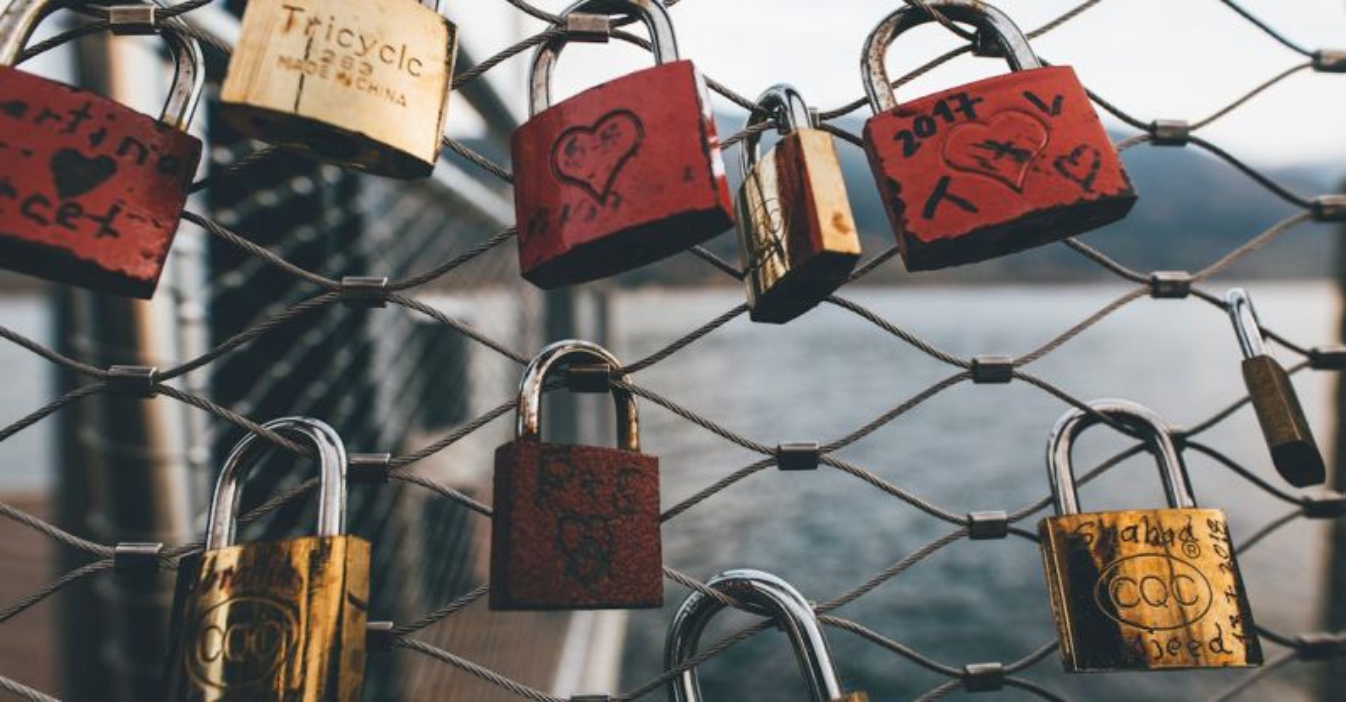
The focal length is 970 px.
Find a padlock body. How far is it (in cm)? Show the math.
Position in the image: (996, 168)
Opposite edges: (881, 185), (1114, 151)
Apparent span = √((1114 − 881)² + (185 − 151)²) = 235 px
Real span ≈ 5.0 cm
Distance = focal length × real span / apparent span = 970 × 5.0 / 235 = 20.6 cm
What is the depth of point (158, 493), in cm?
31.0
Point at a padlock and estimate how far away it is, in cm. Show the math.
Position in the image: (1143, 565)
Opposite edges: (1069, 413), (1191, 667)
Apparent span = √((1191 − 1069)² + (667 − 413)²) = 282 px
Real span ≈ 6.5 cm
Distance = focal length × real span / apparent span = 970 × 6.5 / 282 = 22.4 cm
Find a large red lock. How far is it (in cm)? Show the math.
Position in the image: (574, 510)
Opposite edges: (561, 344), (581, 608)
Apparent span = √((581 − 561)² + (608 − 344)²) = 265 px
Real span ≈ 5.6 cm
Distance = focal length × real span / apparent span = 970 × 5.6 / 265 = 20.5 cm
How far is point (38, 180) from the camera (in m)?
0.186
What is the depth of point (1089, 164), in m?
0.204
